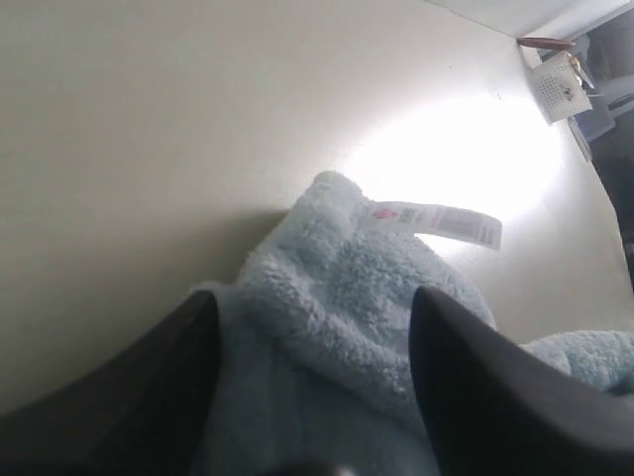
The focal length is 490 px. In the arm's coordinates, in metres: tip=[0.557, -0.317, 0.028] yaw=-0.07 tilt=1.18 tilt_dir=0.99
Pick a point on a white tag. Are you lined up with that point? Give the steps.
White tag: at (436, 220)
Going straight down, the gripper lands at: (310, 349)
Error right in the image: about 0.041 m
Error up in the image: about 0.050 m
Image right, in the arm's axes = (cos(yaw), sin(yaw)) = (cos(-0.07), sin(-0.07)) = (0.998, -0.070)
Image up, in the arm's axes = (-sin(yaw), cos(yaw)) = (0.070, 0.998)
Move = error right * image right + error up * image up = 0.041 * (0.998, -0.070) + 0.050 * (0.070, 0.998) = (0.044, 0.047) m
Goal = tip + move = (0.557, -0.317) + (0.044, 0.047) = (0.601, -0.270) m
Length of the move = sqrt(0.044^2 + 0.047^2) = 0.064 m
Lined up (within 0.02 m)? 0.064 >= 0.02, so no
